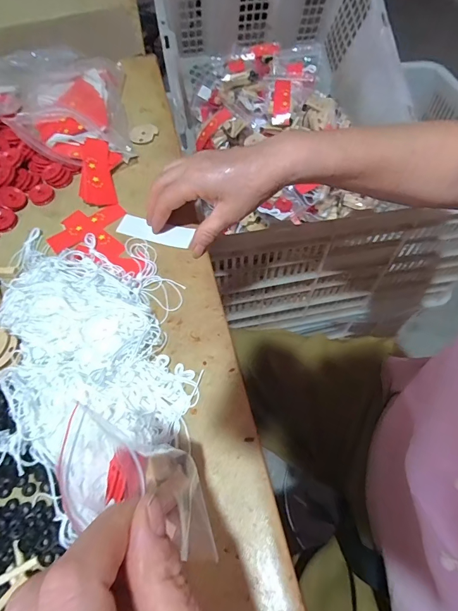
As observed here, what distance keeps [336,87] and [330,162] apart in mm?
481

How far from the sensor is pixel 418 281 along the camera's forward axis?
718 millimetres

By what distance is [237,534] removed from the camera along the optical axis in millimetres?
254

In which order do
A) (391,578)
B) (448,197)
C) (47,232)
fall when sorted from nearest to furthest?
(391,578), (448,197), (47,232)

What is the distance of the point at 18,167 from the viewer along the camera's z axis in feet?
1.423

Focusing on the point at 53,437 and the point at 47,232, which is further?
the point at 47,232

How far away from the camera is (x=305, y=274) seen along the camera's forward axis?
0.626 metres

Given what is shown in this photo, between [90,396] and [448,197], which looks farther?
[448,197]

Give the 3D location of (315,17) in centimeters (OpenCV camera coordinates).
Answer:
(16.5, -55.0, 67.4)

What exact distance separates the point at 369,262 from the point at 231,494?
1.603ft

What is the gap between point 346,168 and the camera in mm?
332

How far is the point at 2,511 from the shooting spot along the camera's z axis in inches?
10.41

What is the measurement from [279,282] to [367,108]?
343mm

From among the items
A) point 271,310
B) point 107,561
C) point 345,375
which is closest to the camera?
point 107,561

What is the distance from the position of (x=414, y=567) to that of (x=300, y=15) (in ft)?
2.784

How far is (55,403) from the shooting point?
0.274 meters

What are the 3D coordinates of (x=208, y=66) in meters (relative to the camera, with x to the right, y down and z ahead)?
(-0.041, -0.473, 0.698)

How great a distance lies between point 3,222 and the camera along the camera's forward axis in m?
0.405

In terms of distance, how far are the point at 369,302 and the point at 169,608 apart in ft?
2.345

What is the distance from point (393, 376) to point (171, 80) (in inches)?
20.00

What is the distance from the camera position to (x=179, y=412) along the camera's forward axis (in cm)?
29.5

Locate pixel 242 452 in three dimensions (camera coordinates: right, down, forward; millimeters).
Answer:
(11, 116, 280)

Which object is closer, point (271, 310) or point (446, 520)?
point (446, 520)
